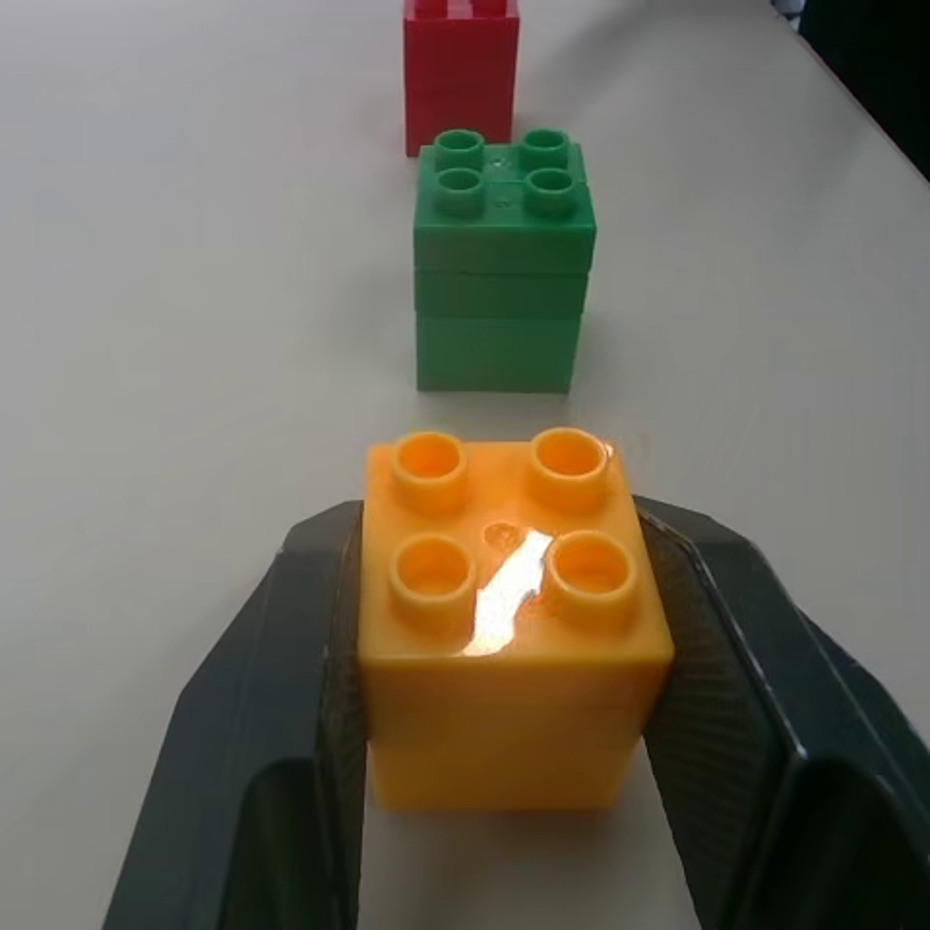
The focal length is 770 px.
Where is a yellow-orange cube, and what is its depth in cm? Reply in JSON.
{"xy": [506, 613], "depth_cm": 7.6}
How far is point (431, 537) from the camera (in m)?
0.077
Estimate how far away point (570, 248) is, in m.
0.127
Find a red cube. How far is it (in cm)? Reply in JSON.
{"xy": [462, 66], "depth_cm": 19.9}
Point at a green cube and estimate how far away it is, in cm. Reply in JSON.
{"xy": [498, 264], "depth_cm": 13.0}
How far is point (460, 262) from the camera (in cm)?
13.0
